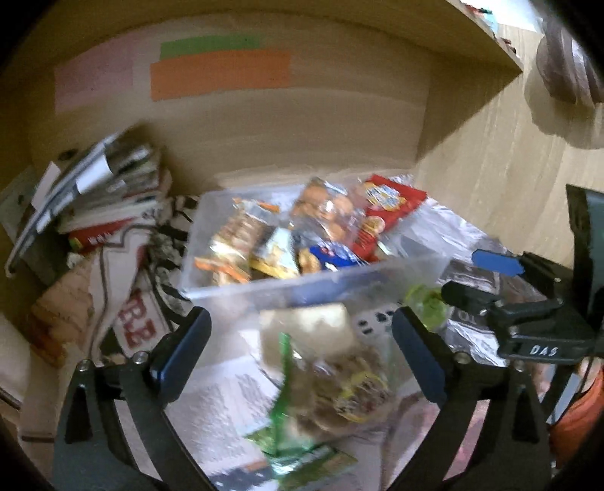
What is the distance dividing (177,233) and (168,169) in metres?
0.114

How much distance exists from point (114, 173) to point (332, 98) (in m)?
0.341

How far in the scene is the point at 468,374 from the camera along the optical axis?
0.053 m

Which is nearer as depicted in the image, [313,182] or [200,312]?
[200,312]

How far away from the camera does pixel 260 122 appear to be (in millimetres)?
323

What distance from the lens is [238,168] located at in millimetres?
357

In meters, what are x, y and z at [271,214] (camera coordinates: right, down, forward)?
(-0.032, -0.031, 0.246)

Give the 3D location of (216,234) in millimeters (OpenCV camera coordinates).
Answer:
(-74, -8, 195)

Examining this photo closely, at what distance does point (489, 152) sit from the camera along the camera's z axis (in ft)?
0.956

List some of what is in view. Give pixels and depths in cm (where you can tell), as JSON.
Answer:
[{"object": "red packet", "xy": [388, 204], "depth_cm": 25.8}, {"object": "green-edged snack bag", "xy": [324, 392], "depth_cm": 11.3}, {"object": "clear plastic bin", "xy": [309, 289]}, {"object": "printed paper bag", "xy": [128, 287], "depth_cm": 20.6}]

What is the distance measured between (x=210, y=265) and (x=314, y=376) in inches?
4.95

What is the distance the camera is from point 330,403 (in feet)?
0.354

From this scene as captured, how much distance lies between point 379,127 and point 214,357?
0.461 metres

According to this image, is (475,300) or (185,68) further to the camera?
(185,68)

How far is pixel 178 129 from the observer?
0.277 meters

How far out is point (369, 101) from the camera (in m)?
0.356

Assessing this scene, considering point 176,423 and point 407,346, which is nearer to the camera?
point 407,346

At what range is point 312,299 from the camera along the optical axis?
200 mm
